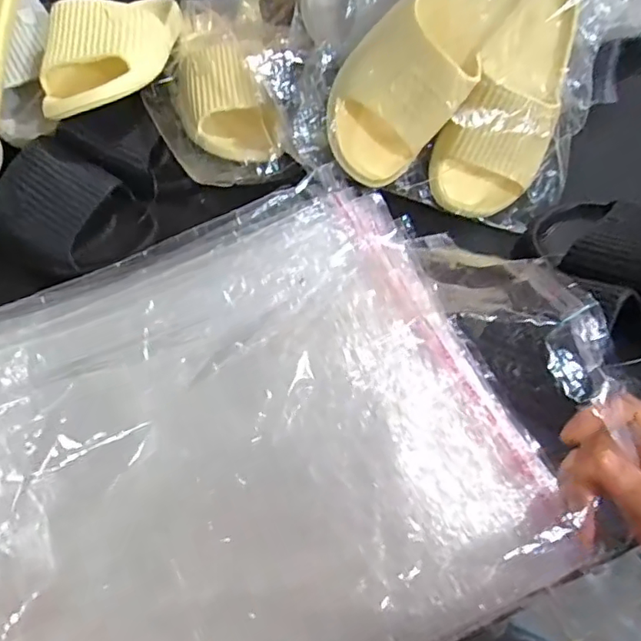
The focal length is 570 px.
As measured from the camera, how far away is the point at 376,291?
45.7 cm

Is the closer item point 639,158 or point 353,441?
point 353,441

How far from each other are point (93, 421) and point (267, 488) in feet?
0.437

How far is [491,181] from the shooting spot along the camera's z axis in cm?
54.1

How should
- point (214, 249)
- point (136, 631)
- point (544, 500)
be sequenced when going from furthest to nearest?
1. point (214, 249)
2. point (544, 500)
3. point (136, 631)

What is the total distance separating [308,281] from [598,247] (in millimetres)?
245

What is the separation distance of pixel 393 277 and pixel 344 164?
0.132 metres

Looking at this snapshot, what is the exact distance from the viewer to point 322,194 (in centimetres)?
49.6

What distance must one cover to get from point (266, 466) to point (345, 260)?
0.174 metres

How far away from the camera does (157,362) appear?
427 mm

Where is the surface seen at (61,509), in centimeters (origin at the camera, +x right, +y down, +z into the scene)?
(-16.8, 12.2, 36.9)

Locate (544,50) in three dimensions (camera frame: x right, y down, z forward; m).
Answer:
(0.210, -0.253, 0.535)

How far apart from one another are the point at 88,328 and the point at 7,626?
202 millimetres

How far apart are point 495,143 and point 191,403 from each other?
34.9 cm

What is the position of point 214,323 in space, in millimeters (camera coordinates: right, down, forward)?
(-82, 3, 440)

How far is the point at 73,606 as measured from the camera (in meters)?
0.338

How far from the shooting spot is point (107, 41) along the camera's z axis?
0.527m

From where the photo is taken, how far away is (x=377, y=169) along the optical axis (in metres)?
0.528

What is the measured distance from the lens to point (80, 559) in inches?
13.96

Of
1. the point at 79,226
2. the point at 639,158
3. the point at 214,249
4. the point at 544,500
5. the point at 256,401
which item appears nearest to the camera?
the point at 544,500

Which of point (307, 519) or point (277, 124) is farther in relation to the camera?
point (277, 124)

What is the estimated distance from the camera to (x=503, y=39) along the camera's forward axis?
1.673ft
